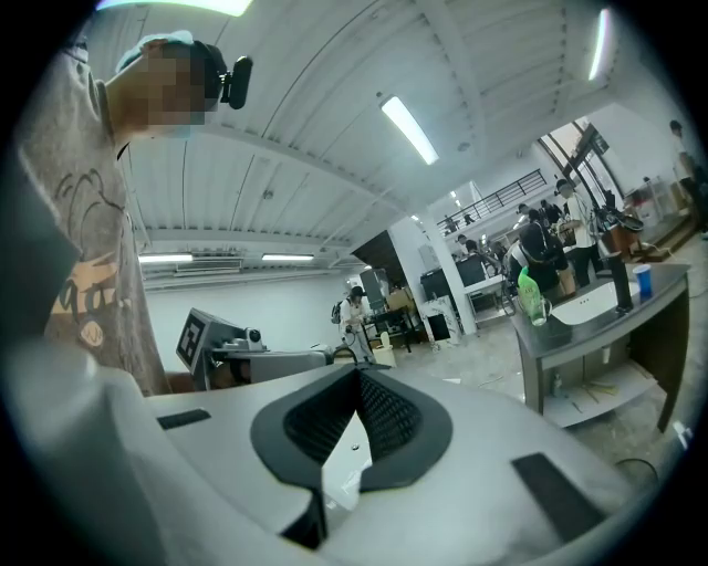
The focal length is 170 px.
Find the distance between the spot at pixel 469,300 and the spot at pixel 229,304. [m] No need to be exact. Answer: ~5.0 m.
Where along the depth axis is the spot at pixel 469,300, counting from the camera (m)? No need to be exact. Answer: ~2.6 m.
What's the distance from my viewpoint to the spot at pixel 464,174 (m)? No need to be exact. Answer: ~2.6 m.
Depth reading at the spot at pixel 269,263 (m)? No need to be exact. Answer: ~4.1 m.
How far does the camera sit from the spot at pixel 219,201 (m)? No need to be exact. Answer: ~1.8 m.
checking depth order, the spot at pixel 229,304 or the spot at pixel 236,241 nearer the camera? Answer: The spot at pixel 236,241.
